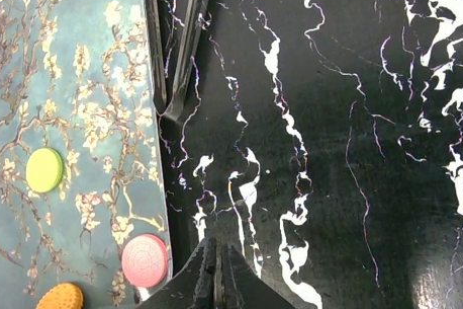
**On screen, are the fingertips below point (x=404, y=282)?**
no

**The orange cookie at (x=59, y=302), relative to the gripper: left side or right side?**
left

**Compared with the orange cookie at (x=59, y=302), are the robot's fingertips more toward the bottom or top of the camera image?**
top

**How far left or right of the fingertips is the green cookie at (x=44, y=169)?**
17.2 cm to the left

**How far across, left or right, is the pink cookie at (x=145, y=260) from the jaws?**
6.2 cm to the left

